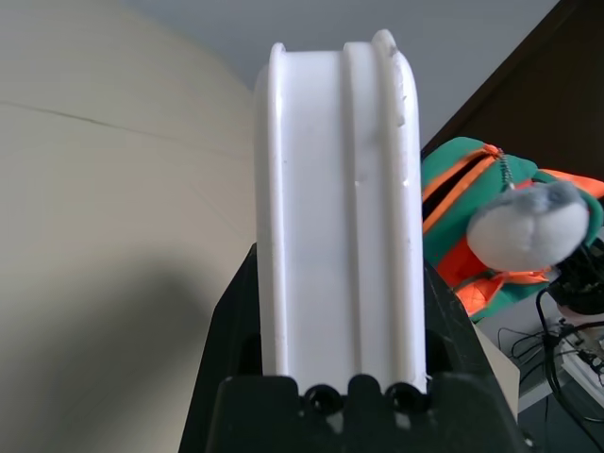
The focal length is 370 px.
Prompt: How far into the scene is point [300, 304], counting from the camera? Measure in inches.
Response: It's roughly 2.8 inches from the lens.

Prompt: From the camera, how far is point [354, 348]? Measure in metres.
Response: Around 0.071 metres.

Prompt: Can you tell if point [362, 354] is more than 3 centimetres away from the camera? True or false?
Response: true

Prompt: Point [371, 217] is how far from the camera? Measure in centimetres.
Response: It's 7.2 centimetres away.

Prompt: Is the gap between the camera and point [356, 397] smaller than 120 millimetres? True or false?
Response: true

